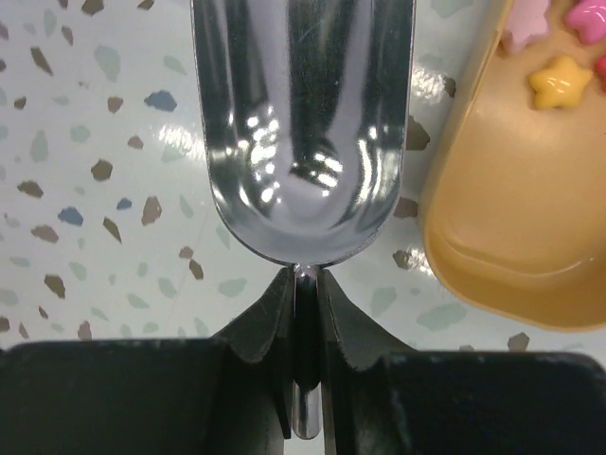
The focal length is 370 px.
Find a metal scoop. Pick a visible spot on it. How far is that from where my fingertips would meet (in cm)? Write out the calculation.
Where the fingertips would meet: at (306, 278), depth ≈ 14.9 cm
Metal scoop: at (304, 80), depth ≈ 13.0 cm
Forward = object depth - fingertip depth = 13.0 - 14.9 = -1.9 cm
Right of the fingertips ≈ -0.1 cm
Down from the fingertips ≈ -7.2 cm
Total distance = √(forward² + right² + down²) = √((-1.9)² + (-0.1)² + (-7.2)²) = 7.4 cm
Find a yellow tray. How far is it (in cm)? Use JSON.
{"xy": [514, 198], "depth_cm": 19.2}
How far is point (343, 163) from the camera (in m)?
0.138
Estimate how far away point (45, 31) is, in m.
0.211
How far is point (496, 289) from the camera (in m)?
0.187
